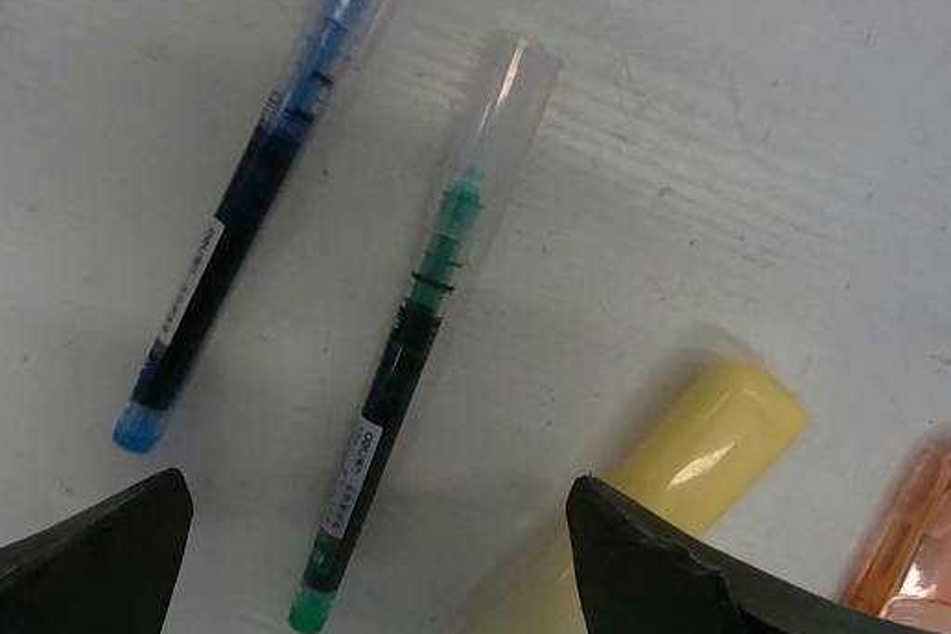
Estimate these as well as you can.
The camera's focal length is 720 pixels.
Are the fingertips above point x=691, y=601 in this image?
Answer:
Yes.
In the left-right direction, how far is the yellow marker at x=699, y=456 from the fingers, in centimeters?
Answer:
Maybe 6.7 centimeters to the right.
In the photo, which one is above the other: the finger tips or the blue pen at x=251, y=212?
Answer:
The blue pen at x=251, y=212 appears above the finger tips in the photo.
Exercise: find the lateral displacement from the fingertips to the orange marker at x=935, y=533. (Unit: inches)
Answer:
Estimate: 4.9 inches to the right.
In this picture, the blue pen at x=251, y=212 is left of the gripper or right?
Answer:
My answer: left.
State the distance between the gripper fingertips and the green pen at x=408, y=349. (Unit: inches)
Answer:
Looks like 1.3 inches.
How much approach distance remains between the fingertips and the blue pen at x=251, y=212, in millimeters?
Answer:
45 millimeters.
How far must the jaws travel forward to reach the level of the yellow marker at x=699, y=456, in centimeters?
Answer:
0.8 centimeters from the fingertips.
